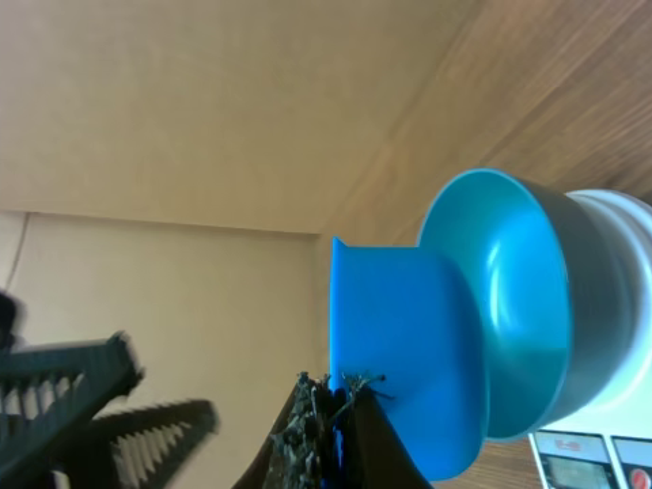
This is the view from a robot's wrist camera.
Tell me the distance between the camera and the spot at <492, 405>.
29.5 centimetres.
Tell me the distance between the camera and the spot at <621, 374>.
23.8 centimetres.
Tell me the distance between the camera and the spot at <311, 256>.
102.8 centimetres.
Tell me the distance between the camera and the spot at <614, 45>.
29.3 centimetres.
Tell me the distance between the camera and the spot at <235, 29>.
47.8 centimetres.
